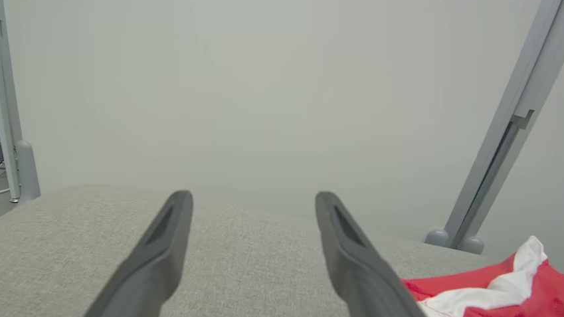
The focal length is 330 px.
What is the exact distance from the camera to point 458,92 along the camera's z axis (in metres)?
0.581

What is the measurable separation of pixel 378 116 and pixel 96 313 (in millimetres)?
603

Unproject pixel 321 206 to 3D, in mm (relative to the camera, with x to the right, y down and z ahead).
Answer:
(12, 15, 100)

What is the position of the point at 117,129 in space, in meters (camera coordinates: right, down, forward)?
(-0.364, -0.064, 0.701)

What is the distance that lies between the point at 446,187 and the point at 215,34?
524 mm

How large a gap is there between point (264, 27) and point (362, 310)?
23.00 inches

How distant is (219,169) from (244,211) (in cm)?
32.1

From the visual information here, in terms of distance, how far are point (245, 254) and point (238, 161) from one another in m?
0.392

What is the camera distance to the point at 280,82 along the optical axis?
0.617 metres

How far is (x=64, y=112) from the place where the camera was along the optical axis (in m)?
0.707

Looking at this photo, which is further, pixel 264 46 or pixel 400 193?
pixel 400 193

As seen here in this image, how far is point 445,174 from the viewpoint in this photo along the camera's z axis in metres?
0.633

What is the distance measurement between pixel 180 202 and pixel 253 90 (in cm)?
55.5

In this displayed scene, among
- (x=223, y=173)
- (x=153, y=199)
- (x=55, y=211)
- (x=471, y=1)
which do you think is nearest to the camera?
(x=55, y=211)

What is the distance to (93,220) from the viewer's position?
33.0cm

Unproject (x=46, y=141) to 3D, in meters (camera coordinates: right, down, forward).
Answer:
(-0.564, -0.042, 0.743)

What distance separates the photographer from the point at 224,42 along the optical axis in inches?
23.86

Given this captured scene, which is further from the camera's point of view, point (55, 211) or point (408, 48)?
point (408, 48)

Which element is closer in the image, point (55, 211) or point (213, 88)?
point (55, 211)

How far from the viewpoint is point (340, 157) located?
650mm

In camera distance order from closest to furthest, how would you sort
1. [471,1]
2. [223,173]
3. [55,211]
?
[55,211]
[471,1]
[223,173]

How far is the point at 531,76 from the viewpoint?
0.562 meters

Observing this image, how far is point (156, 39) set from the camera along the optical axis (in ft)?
2.041
